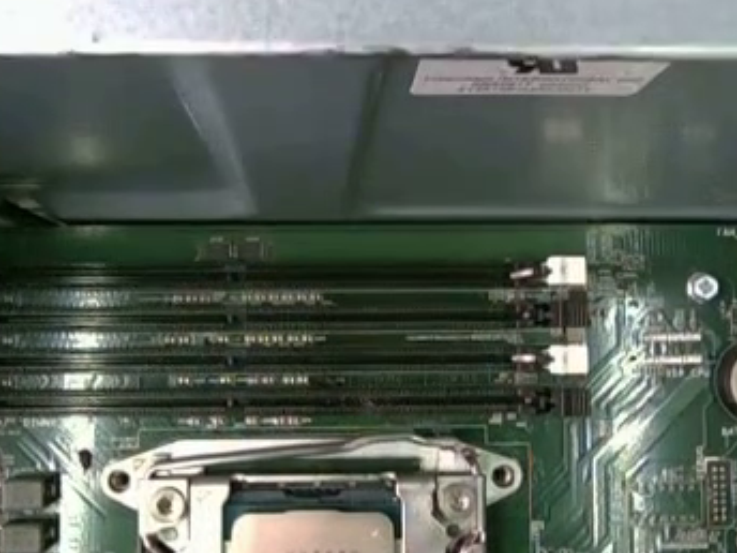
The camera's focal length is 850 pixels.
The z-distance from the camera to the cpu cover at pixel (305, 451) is 20.4 cm.
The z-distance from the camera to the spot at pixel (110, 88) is 11.1 cm.
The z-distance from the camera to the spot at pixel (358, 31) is 6.4 cm.
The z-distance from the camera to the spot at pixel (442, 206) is 19.4 cm.
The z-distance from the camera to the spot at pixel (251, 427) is 20.8 cm.
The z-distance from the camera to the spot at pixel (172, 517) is 19.8 cm.
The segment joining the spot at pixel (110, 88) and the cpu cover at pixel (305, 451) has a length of 11.6 cm.
